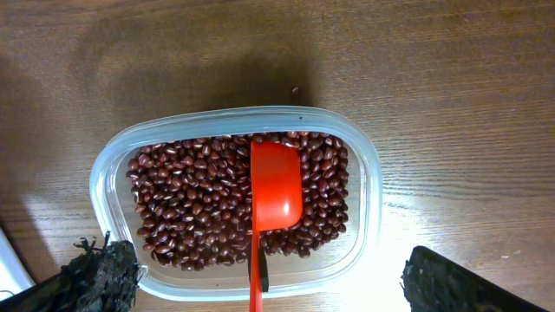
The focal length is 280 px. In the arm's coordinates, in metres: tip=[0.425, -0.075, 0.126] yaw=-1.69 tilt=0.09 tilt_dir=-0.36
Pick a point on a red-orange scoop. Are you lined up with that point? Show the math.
Red-orange scoop: pixel (274, 159)
Spot straight below the gripper: (272, 177)
Error right in the image ≈ 0.001 m
Error up in the image ≈ 0.008 m
Image right, in the arm's axes = (cos(yaw), sin(yaw)) = (cos(-1.69), sin(-1.69)) = (-0.119, -0.993)
Image up, in the arm's axes = (-sin(yaw), cos(yaw)) = (0.993, -0.119)
Move = error right × image right + error up × image up = 0.001 × (-0.119, -0.993) + 0.008 × (0.993, -0.119) = (0.008, -0.002) m
Goal = tip + move = (0.425, -0.075) + (0.008, -0.002) = (0.433, -0.077) m
Length of the move = √(0.008² + (-0.002)²) = 0.008 m
Lined up (within 0.02 m)? 0.008 < 0.02, so yes
